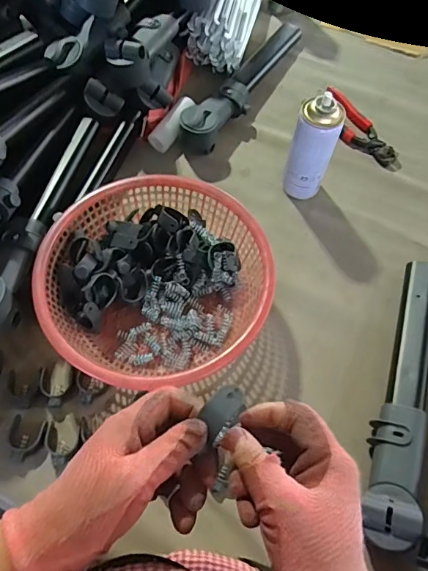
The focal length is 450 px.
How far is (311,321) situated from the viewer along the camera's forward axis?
65.9 centimetres

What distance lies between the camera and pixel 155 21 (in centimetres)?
77.8

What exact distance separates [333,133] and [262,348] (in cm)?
32.4

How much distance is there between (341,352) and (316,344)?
0.036 metres

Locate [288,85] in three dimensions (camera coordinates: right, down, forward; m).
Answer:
(0.147, -0.396, 0.888)

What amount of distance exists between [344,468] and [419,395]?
34.0 cm

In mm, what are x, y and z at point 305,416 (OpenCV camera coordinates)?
(63, 89, 306)

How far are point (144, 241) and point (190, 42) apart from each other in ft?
1.530

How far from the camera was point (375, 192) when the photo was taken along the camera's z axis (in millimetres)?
765

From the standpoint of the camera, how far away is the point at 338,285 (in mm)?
691

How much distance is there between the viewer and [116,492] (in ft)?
0.870

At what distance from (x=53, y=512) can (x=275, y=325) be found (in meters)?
0.435

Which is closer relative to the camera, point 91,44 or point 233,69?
point 91,44

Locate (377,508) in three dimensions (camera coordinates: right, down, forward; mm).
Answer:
(179, 245, 492)

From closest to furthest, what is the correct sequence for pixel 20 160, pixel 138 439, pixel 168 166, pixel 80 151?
pixel 138 439 → pixel 20 160 → pixel 80 151 → pixel 168 166

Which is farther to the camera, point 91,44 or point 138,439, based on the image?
point 91,44

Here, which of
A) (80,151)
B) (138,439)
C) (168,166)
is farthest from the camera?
(168,166)

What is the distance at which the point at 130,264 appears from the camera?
0.634m

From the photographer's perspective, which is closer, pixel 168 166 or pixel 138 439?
pixel 138 439

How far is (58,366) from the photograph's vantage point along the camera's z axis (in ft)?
1.994

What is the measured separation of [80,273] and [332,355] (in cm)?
36.4

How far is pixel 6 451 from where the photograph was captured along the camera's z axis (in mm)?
548

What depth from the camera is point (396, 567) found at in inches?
20.35
